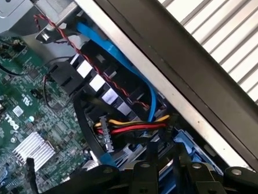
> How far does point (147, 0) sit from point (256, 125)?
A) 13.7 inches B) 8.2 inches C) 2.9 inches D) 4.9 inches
D)
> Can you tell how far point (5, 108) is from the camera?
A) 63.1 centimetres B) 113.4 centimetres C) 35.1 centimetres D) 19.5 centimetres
C)
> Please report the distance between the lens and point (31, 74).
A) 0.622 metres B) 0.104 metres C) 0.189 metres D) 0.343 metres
D)
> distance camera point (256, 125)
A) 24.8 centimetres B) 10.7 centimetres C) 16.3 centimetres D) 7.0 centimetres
C)
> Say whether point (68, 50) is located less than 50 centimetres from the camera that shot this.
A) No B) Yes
B)
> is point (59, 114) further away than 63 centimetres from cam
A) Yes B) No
B)
